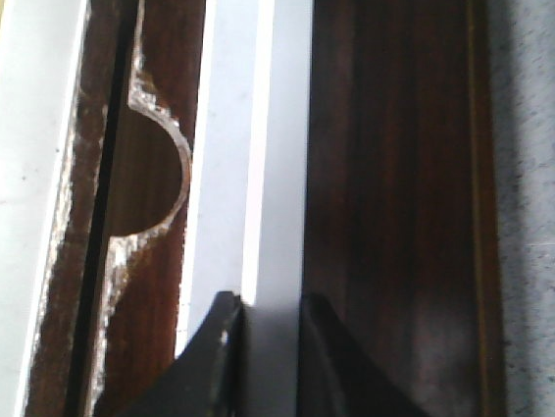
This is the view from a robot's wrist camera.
Give me the range from the camera to point (123, 5). (in m) Digits only.

0.201

Point (121, 77) or point (137, 280), which one's closer?

point (137, 280)

Can you estimate how far point (148, 131) is from point (220, 151), in m? Digits only.

0.066

Can you tell how far point (189, 135) is from the camera, in m? Digits only.

0.172

What's the z-distance of point (220, 151) from the camera, in m? Digits only.

0.131

From point (189, 135), how far is point (123, 5), in m? Digits only.

0.074

dist point (430, 4) to point (137, 280), in m? Digits only.

0.220

Estimate how far from the lens point (148, 131) is. (in m) Digits only.

0.185

